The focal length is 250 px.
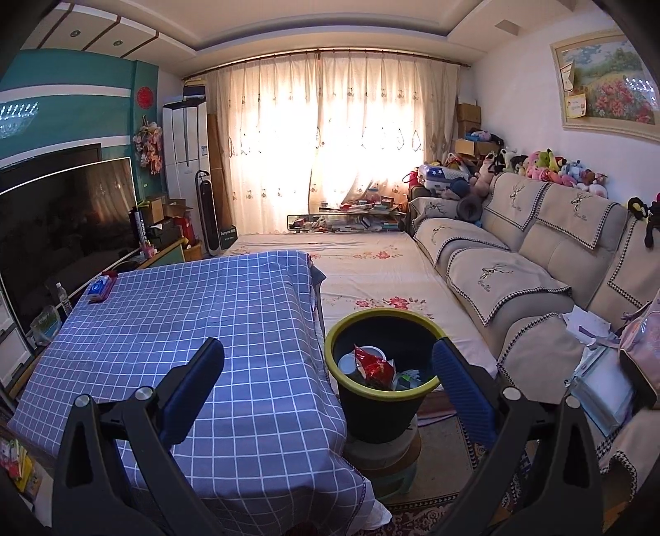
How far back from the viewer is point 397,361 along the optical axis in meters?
0.540

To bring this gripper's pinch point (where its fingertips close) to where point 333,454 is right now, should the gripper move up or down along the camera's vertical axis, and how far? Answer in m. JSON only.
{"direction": "down", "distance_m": 0.166}

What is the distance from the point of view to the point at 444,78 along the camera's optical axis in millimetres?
2108

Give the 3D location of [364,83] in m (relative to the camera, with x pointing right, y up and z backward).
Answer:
(0.409, 2.087, -2.255)

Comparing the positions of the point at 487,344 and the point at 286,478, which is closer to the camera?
the point at 286,478

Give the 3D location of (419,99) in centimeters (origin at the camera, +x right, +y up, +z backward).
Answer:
(104.6, 195.7, -228.4)

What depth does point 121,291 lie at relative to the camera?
51.3cm

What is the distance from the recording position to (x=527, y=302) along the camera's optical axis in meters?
0.824

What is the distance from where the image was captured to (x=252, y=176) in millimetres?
2767

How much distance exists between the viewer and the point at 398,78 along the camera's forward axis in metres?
2.188

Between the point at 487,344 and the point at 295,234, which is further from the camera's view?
the point at 295,234

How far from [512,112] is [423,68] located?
3.930 feet

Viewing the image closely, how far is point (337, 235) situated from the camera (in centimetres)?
255.6

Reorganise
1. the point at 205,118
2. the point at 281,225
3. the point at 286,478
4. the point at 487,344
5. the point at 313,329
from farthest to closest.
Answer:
the point at 281,225 → the point at 205,118 → the point at 487,344 → the point at 313,329 → the point at 286,478

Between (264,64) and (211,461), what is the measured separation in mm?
3318

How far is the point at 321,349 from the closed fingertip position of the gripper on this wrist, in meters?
0.334

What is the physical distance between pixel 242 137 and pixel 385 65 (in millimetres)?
1879

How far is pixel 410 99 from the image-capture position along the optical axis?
2295 mm

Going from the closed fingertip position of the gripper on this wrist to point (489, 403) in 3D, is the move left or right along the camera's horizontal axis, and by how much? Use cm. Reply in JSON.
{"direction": "right", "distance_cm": 5.0}

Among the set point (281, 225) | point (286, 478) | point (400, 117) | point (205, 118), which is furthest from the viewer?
point (281, 225)

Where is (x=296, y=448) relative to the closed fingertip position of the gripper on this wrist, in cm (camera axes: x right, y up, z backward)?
(-3.5, -15.3, -9.1)

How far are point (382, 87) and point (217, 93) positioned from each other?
195.6cm

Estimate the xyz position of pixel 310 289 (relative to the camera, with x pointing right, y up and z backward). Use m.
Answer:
(-0.040, -0.046, -0.593)

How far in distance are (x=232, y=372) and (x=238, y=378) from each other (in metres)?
0.016

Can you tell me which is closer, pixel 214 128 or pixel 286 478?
pixel 286 478

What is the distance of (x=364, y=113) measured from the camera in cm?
242.4

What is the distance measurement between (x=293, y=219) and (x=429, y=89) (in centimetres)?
224.8
